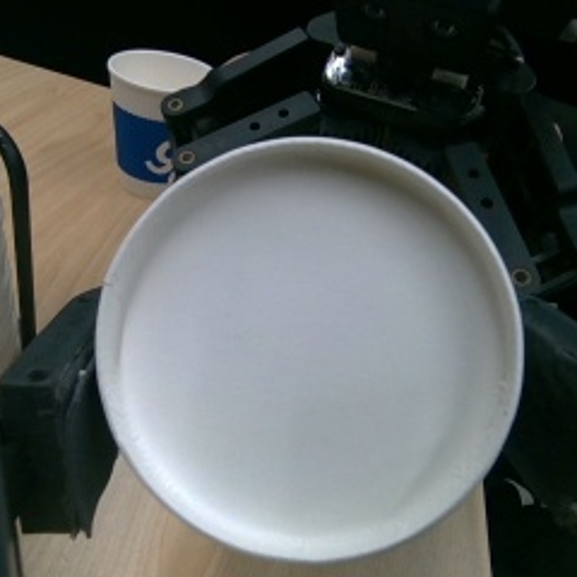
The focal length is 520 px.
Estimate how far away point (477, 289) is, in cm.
7.8
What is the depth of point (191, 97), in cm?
16.5
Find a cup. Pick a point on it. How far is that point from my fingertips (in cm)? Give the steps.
Where the fingertips would meet: pixel (290, 323), depth: about 11.4 cm
Cup: pixel (145, 150), depth: about 38.7 cm
Ahead = object depth - fingertip depth = 38.7 - 11.4 = 27.3 cm
Right of the fingertips: about -8.4 cm
Down from the fingertips: about -11.0 cm
Straight-line distance = sqrt(ahead^2 + right^2 + down^2) = sqrt(27.3^2 + (-8.4)^2 + (-11.0)^2) = 30.6 cm
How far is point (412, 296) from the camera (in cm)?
7.9
